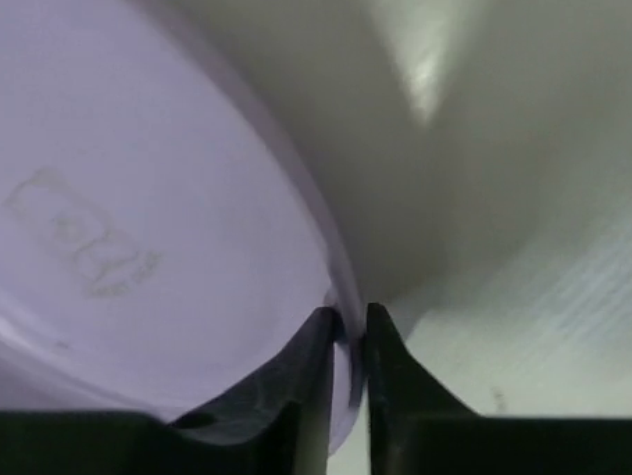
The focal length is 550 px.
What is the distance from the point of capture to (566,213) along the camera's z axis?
0.381 feet

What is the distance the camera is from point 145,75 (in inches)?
5.25

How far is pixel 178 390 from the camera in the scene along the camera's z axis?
0.659ft

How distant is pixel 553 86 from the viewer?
104 millimetres

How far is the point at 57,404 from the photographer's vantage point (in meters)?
0.22

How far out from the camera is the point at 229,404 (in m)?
0.08

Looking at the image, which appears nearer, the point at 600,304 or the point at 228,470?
the point at 228,470

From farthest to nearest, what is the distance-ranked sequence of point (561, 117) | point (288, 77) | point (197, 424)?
point (288, 77), point (561, 117), point (197, 424)

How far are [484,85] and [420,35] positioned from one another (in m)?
0.02

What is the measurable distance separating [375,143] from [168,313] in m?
0.09

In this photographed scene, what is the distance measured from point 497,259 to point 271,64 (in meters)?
0.07

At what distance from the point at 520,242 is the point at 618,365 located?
0.04 m

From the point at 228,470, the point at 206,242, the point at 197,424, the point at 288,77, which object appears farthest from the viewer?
the point at 206,242

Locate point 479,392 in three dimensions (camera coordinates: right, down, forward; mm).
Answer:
(47, 45, 153)

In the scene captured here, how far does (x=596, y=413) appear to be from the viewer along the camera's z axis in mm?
140

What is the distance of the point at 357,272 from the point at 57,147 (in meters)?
0.09

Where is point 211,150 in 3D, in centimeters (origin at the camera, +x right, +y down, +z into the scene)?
(-2.5, -2.1, 13.8)

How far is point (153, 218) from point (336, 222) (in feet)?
0.17

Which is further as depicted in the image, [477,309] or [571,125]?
[477,309]

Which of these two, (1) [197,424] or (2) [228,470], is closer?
(2) [228,470]

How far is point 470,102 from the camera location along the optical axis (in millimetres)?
112

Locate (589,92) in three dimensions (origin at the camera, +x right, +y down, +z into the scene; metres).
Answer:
(0.053, -0.028, 0.102)

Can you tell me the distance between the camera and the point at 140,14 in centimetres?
12.5
